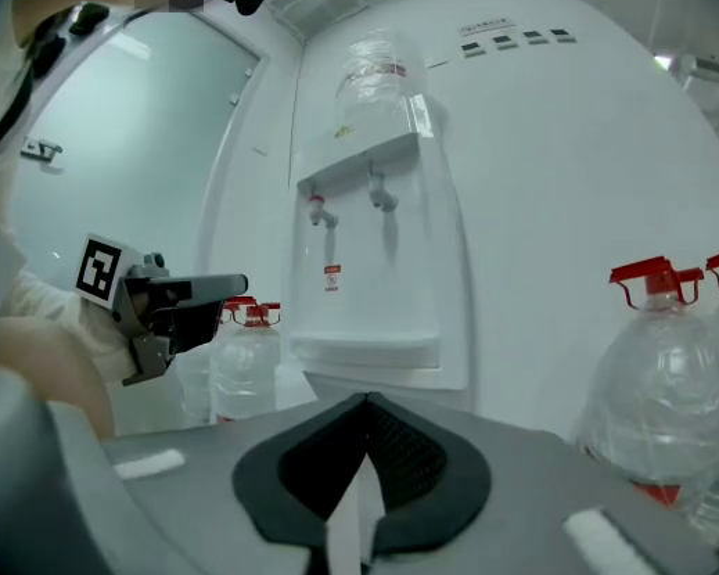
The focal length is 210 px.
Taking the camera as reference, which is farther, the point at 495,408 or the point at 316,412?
the point at 495,408

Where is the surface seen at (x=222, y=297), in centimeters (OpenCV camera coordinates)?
(-15.0, 1.0, 20.8)

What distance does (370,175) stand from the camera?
0.28 meters

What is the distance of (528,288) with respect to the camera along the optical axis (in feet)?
1.28

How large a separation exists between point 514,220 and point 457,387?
438mm

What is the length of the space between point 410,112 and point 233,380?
63.9cm

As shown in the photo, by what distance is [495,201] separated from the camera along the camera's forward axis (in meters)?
0.45

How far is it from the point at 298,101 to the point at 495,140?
1.22 meters

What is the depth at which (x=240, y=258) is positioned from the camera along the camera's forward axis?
92.8cm

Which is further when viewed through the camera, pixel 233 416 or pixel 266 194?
pixel 266 194

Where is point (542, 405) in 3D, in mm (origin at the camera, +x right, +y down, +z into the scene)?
(399, 260, 331)

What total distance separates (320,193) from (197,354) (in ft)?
2.04

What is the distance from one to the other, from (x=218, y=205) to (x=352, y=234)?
0.88 metres

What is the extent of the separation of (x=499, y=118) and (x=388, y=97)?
0.37 m

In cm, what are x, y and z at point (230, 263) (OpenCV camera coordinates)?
(-59.6, -10.9, 88.8)

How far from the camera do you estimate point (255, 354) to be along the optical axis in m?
0.46

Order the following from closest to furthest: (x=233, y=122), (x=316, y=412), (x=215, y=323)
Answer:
(x=316, y=412)
(x=215, y=323)
(x=233, y=122)

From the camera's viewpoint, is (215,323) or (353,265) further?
(353,265)

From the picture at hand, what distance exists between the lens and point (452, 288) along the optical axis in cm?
22.8

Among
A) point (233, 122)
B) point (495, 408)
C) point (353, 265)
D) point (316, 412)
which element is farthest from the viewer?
point (233, 122)

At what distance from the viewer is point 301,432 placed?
0.213 ft

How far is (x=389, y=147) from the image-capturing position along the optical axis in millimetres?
301

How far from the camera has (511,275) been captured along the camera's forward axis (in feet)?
1.36
